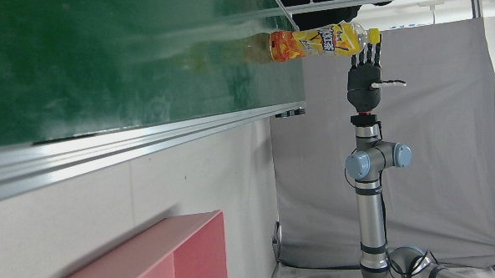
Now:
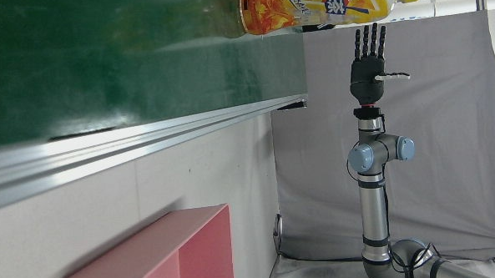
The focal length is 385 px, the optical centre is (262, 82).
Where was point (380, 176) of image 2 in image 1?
[377, 183]
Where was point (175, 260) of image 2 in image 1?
[170, 266]
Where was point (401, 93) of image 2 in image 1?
[399, 100]
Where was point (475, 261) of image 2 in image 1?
[474, 269]
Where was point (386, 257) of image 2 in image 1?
[384, 264]
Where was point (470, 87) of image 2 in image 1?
[467, 94]
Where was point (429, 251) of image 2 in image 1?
[427, 258]
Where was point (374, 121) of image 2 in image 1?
[371, 128]
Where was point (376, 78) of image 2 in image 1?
[372, 85]
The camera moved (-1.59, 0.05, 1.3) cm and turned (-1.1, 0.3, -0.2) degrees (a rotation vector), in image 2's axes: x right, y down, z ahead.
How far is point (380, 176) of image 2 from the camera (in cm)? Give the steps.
Same point in image 1: (377, 183)
Lens distortion: small
Corrected for the turn = (377, 183) rotated by (1.1, -0.3, 0.2) degrees = (374, 175)
Parallax in x = 374 - 380 = -6 px, too small to triangulate
Estimated depth: about 117.8 cm
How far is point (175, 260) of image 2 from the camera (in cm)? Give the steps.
Same point in image 1: (170, 266)
Lens distortion: small
Corrected for the turn = (170, 266) rotated by (1.1, -0.3, 0.2) degrees = (168, 257)
Parallax in x = 168 - 175 = -7 px, too small to triangulate
Estimated depth: about 70.5 cm
